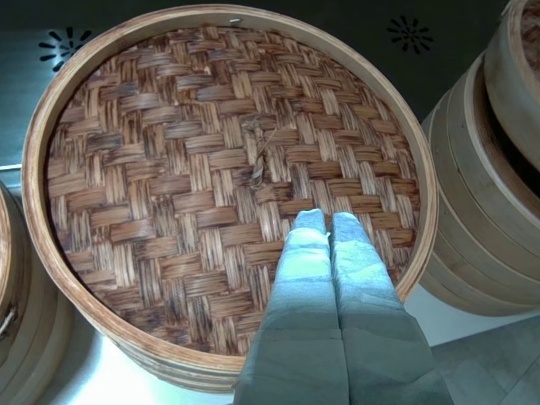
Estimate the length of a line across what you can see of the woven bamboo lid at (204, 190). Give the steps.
Actual size ~ 26.2 cm
Opposite edges: (49, 270), (396, 93)
Size in the image = sqrt((396 - 49)**2 + (270 - 93)**2) = 390 px
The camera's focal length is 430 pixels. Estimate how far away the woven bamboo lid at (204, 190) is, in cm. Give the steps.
Distance = focal length * actual size / size in the image = 430 * 26.2 / 390 = 28.9 cm
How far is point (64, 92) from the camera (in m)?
0.268
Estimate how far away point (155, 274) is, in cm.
24.6
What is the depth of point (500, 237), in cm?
39.3
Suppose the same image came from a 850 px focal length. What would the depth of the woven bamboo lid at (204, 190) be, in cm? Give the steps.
Distance = focal length * actual size / size in the image = 850 * 26.2 / 390 = 57.1 cm
